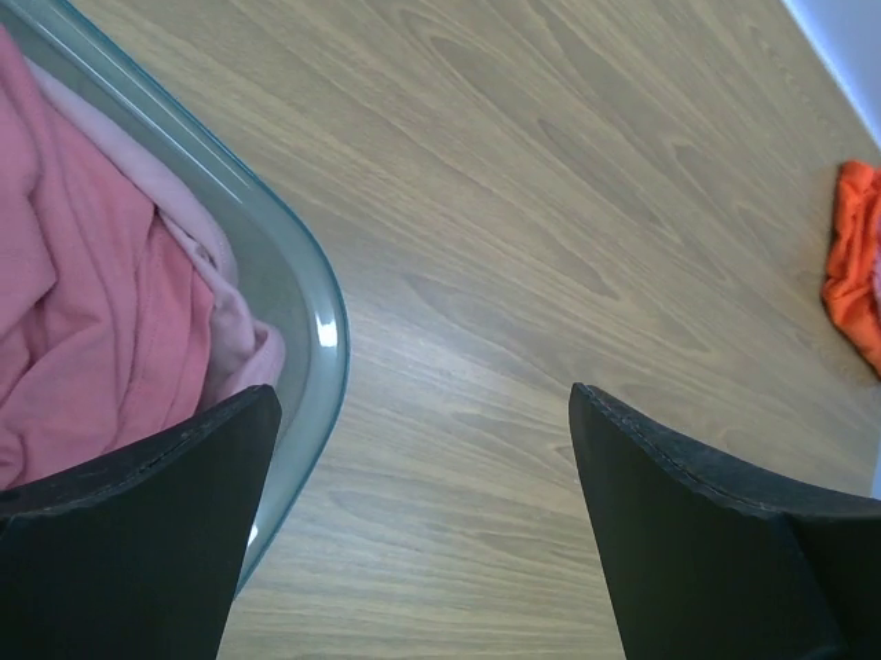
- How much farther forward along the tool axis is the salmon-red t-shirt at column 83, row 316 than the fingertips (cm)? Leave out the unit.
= 4.3
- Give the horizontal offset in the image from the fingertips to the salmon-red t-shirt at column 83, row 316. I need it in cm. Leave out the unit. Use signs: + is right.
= -12.1
